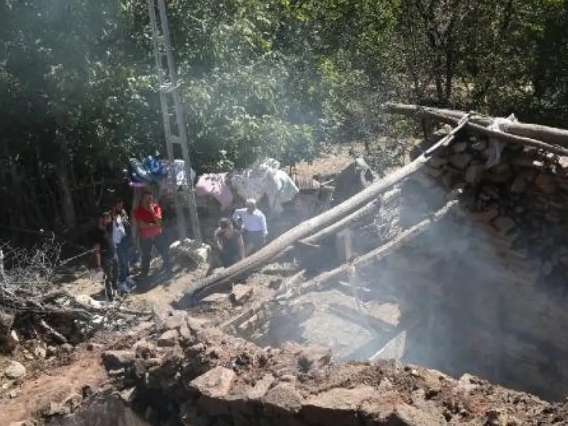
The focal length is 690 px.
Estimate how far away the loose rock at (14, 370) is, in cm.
818.0
